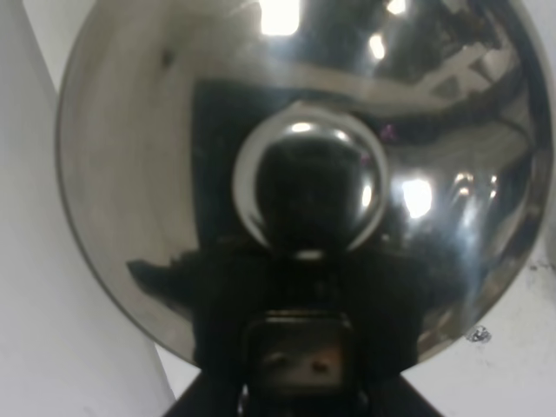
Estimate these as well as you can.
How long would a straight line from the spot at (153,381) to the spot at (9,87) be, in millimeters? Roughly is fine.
220 millimetres
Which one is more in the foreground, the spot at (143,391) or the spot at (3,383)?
The spot at (3,383)
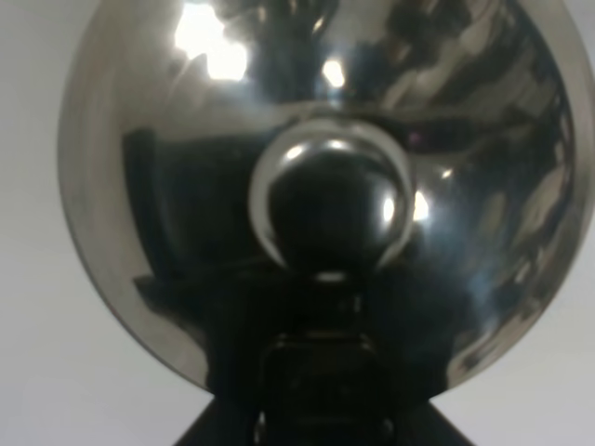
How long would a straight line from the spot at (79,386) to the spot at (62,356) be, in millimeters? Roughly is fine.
19 millimetres
